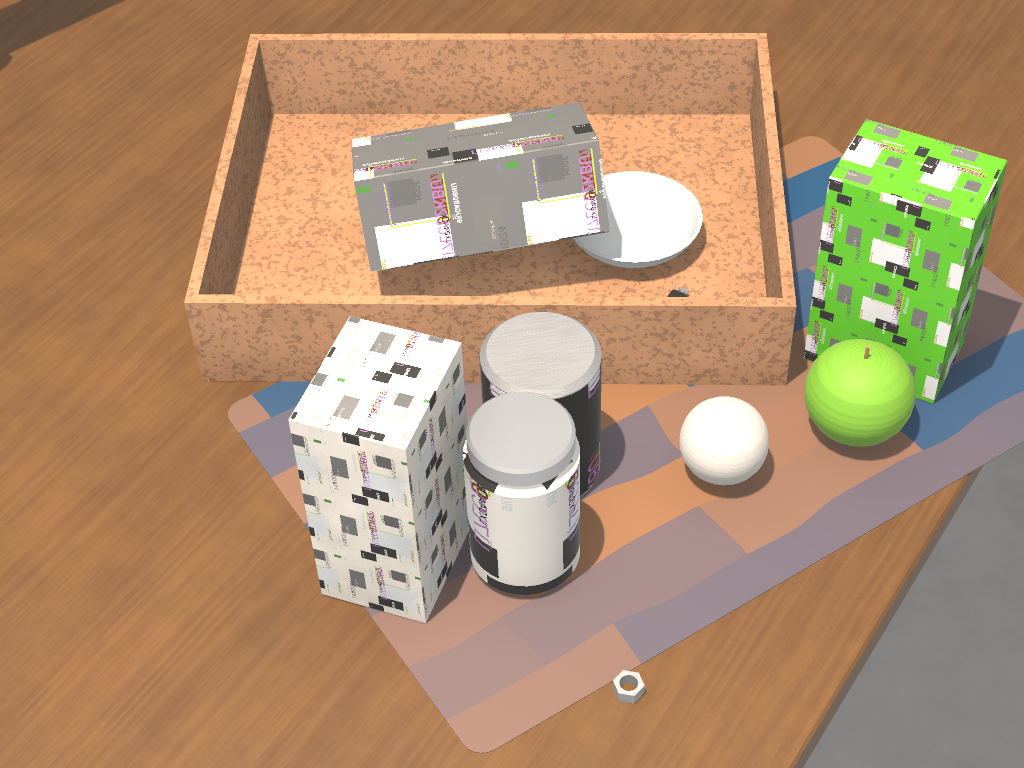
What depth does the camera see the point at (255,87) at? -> About 1.29 meters.
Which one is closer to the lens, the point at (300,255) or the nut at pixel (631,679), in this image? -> The nut at pixel (631,679) is the nearer one.
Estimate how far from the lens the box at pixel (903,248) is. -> Roughly 1.04 meters.
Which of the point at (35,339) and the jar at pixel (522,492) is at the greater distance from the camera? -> The point at (35,339) is further away.
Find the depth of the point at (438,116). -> 1.35 meters from the camera.
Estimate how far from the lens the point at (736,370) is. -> About 1.13 meters from the camera.
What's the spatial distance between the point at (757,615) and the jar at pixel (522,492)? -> 0.17 meters
